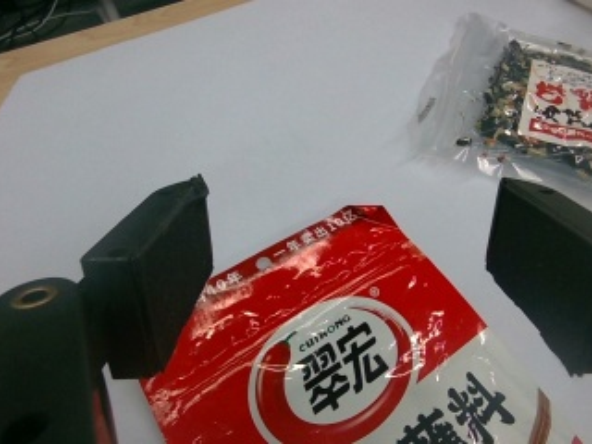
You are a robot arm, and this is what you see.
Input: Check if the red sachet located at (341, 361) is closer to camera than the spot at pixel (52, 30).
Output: yes
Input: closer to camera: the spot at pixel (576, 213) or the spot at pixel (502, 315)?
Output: the spot at pixel (576, 213)
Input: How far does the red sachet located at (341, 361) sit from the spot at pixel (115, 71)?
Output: approximately 29.3 centimetres
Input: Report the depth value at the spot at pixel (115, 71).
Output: approximately 33.8 centimetres
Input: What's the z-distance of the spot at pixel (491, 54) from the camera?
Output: approximately 32.6 centimetres
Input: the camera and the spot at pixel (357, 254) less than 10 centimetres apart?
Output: no
